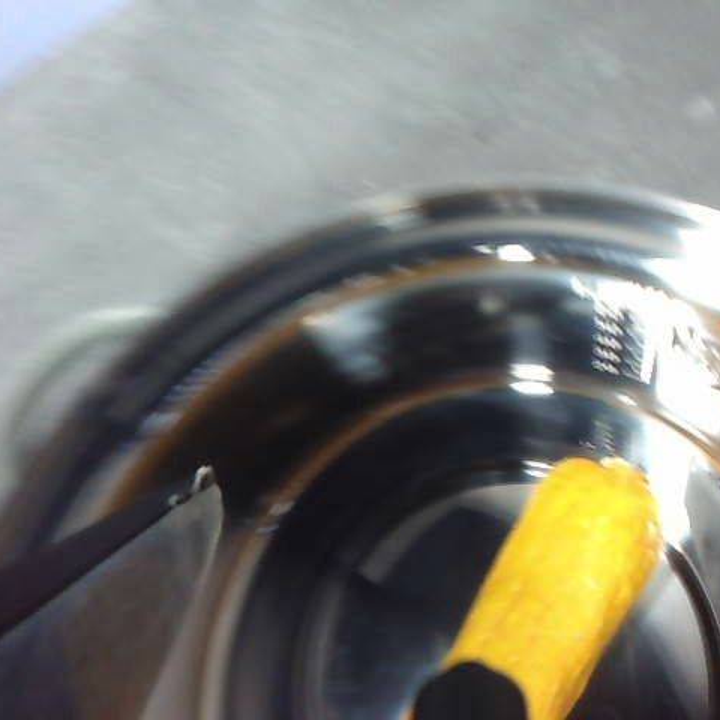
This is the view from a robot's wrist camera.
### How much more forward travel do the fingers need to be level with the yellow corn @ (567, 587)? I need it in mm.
Something like 32 mm.

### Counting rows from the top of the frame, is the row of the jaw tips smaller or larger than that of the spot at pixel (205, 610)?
The row number is smaller for the jaw tips.

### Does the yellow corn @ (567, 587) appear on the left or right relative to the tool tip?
That's right.

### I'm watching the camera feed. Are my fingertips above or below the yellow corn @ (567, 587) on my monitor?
In the image, the fingertips are above the yellow corn @ (567, 587).

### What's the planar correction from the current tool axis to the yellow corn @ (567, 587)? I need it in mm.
It's 29 mm to the right and 51 mm down.

